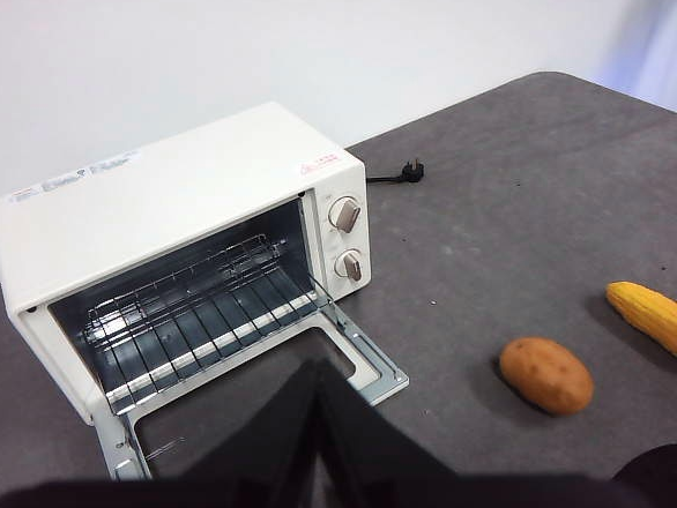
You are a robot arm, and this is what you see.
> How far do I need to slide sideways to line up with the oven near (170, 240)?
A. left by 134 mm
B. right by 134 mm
A.
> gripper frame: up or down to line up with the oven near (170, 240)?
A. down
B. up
A.
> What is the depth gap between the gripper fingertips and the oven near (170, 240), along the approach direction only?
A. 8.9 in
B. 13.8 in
B.
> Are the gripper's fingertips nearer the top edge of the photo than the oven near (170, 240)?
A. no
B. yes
A.
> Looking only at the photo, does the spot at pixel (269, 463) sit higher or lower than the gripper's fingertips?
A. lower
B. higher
A.
